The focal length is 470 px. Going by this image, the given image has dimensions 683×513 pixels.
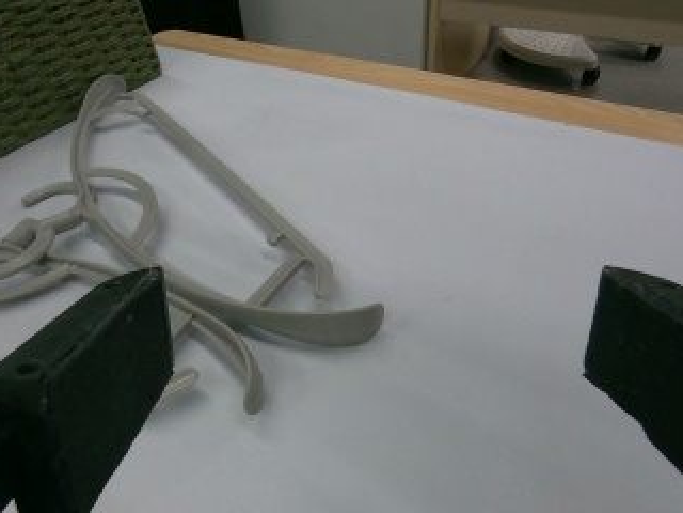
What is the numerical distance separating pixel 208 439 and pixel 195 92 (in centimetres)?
38.4

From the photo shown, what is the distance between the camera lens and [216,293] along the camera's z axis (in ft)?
0.915

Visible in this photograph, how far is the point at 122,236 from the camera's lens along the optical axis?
325 mm

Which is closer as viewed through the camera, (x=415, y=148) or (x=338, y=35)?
(x=415, y=148)

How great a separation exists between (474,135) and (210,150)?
8.82 inches

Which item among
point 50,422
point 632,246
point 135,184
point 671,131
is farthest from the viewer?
point 671,131

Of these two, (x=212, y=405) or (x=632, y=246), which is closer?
(x=212, y=405)

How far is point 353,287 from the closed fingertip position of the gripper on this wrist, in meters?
0.163

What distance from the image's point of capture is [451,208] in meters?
0.320

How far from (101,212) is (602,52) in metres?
2.060

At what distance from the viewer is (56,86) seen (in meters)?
0.436

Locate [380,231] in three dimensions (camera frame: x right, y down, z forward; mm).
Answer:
(26, -16, 308)

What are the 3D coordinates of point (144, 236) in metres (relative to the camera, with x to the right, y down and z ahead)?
(-0.135, -0.014, 0.315)

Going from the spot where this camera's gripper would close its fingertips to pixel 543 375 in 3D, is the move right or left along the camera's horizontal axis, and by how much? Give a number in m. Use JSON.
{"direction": "right", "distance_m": 0.090}

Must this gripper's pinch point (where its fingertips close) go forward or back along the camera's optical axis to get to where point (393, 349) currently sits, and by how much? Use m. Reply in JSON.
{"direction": "forward", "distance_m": 0.130}

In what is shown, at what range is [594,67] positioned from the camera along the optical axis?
1626 millimetres

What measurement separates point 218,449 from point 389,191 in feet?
0.681

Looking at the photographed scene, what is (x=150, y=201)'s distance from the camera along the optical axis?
0.338 meters

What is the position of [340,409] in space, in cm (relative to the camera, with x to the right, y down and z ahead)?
(-0.1, 7.3, 22.1)

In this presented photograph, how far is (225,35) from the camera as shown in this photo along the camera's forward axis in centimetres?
151.8

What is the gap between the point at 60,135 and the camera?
0.440m

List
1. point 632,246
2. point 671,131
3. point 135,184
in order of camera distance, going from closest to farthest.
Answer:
point 632,246, point 135,184, point 671,131

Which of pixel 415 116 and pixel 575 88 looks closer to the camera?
pixel 415 116

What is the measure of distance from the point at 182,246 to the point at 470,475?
0.730 ft

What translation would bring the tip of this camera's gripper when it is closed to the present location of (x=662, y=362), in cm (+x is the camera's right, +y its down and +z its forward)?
(4.5, 1.1, -3.7)

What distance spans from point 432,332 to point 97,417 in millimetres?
200

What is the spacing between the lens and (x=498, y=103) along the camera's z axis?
0.439 meters
